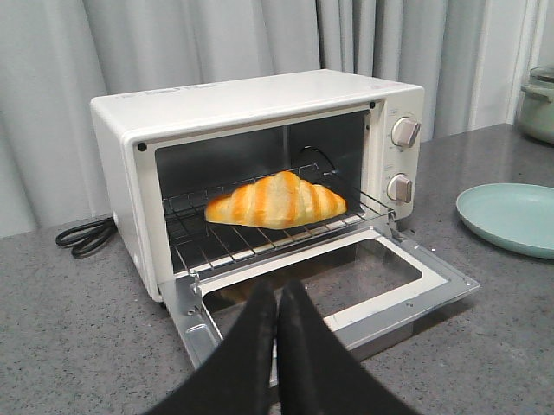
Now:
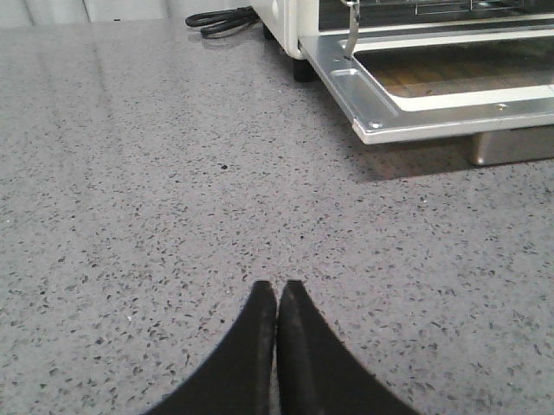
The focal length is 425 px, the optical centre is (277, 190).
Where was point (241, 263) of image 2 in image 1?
out of view
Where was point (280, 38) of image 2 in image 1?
[143, 279]
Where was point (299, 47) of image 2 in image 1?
[159, 293]
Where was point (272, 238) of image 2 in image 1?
out of view
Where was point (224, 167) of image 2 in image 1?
out of view
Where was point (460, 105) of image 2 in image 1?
hidden
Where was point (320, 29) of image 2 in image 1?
[175, 271]
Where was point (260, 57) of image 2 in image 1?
[129, 278]
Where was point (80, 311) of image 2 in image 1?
out of view
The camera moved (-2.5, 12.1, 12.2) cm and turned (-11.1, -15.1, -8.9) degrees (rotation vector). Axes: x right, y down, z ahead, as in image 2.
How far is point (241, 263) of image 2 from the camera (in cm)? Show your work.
Same point in image 1: out of view, so can't triangulate
Estimated depth ≈ 19.4 cm
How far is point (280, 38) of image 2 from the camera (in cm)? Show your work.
Same point in image 1: (143, 279)
Lens distortion: small
Without the rotation = (143, 279) rotated by (11.1, 15.1, 8.9) degrees = (255, 181)
Disparity in y = 181 - 38 = 143 px
Pixels from centre = 181 - 190 = -9 px
Depth = (focal length · move down - pixels from centre · move ahead) / disparity = (425 · 12.1 - (-9) · 12.2) / 143 = (5142.5 - (-109.8)) / 143 = 5252.3 / 143 = 36.7 cm
